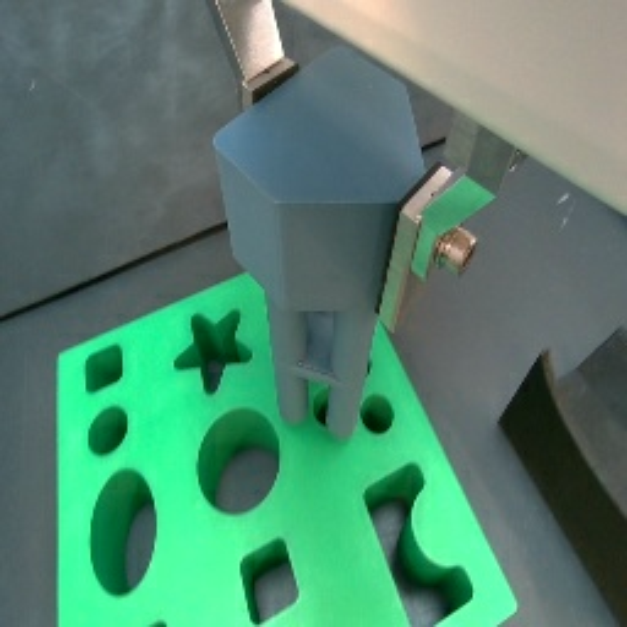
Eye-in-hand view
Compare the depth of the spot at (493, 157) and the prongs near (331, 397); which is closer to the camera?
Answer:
It's the spot at (493, 157).
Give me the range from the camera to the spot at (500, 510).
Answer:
26.4 cm or so.
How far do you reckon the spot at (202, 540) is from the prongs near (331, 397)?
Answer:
Roughly 9.6 cm.
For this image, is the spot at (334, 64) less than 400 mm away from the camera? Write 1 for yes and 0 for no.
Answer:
1
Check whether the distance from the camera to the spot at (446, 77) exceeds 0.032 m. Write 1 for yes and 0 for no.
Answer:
1
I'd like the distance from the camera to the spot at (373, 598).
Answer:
That's 20.0 cm.
